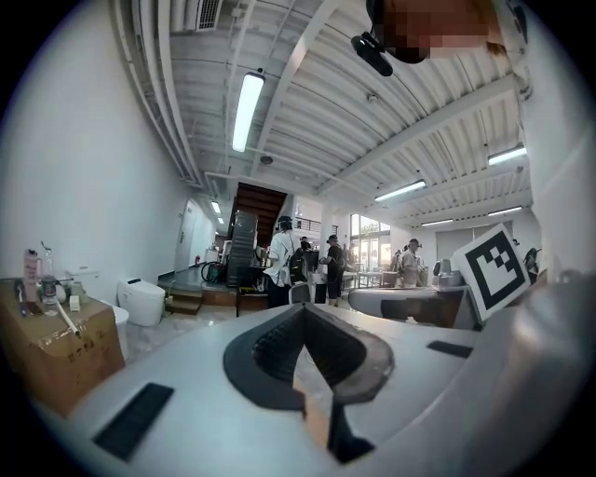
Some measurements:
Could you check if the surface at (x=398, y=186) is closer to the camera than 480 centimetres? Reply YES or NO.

YES.

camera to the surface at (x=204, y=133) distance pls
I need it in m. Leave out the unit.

1.708

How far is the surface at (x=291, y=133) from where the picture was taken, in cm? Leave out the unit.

181.3

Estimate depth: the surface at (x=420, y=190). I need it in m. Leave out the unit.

2.705

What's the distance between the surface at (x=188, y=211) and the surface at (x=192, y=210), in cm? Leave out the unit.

28.4

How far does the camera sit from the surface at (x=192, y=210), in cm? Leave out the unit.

350.4

